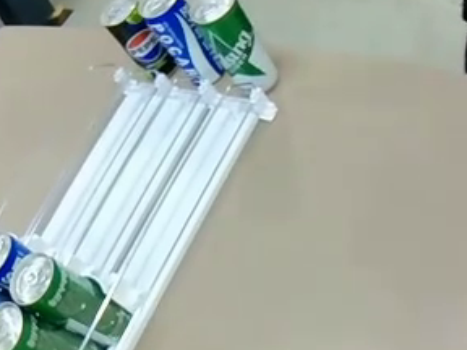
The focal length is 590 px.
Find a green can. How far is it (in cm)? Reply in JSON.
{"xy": [47, 290], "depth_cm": 50.6}
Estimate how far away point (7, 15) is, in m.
2.47
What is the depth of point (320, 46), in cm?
186.6
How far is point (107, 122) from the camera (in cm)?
77.6
